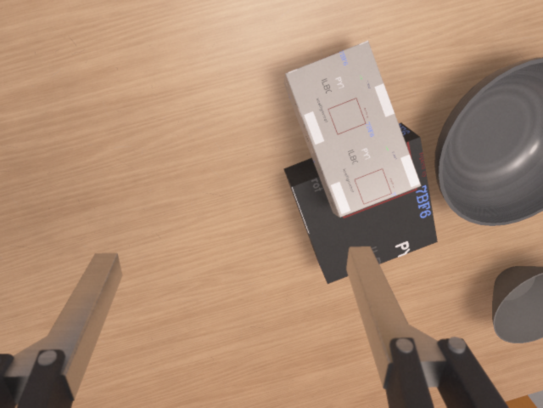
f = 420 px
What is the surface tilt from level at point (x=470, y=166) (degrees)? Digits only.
3
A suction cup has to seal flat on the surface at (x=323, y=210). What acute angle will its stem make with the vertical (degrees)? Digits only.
0
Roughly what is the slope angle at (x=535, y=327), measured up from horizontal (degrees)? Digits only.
60
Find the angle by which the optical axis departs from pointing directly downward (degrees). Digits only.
31
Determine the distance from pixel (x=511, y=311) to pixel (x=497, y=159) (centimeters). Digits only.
18.8
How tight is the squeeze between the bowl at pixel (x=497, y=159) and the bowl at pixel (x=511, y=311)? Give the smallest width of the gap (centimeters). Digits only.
6.9
